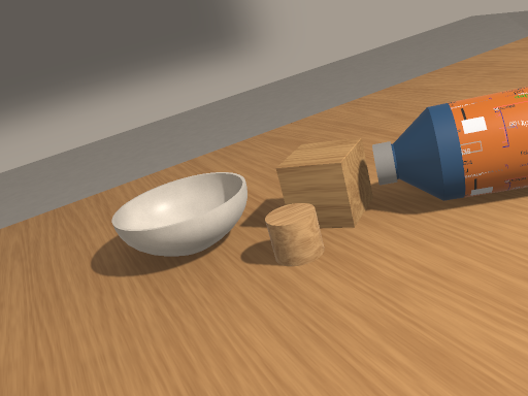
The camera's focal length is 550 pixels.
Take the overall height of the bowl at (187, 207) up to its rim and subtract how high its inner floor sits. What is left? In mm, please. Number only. 35
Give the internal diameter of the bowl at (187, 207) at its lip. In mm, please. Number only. 101
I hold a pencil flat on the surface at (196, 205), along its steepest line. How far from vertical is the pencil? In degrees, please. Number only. 44
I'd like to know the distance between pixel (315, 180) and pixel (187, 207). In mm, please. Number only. 132
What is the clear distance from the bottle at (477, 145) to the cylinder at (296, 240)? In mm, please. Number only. 55
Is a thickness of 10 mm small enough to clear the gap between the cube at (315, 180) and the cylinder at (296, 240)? yes
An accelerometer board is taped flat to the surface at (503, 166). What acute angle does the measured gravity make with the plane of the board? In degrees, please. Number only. 9
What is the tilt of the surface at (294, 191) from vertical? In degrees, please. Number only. 0
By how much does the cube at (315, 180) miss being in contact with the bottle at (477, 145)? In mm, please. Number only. 8
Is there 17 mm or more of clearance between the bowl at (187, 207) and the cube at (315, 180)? yes
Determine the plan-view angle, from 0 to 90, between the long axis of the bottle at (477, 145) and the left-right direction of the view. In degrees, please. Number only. 9
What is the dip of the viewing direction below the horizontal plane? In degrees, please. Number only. 20
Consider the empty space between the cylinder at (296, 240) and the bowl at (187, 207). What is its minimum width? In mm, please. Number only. 32
